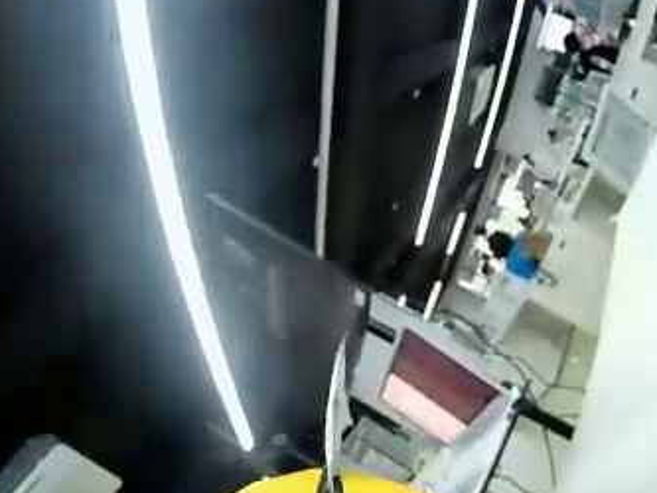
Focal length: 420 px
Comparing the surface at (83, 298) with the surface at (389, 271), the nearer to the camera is the surface at (83, 298).
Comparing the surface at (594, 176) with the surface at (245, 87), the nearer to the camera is the surface at (594, 176).
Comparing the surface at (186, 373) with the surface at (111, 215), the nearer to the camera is the surface at (111, 215).
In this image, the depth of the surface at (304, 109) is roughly 3.15 m.
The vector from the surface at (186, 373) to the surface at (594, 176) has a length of 3.29 m.
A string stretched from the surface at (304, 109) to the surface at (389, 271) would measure 2.96 m.
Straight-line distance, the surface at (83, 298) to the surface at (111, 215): 0.54 m.
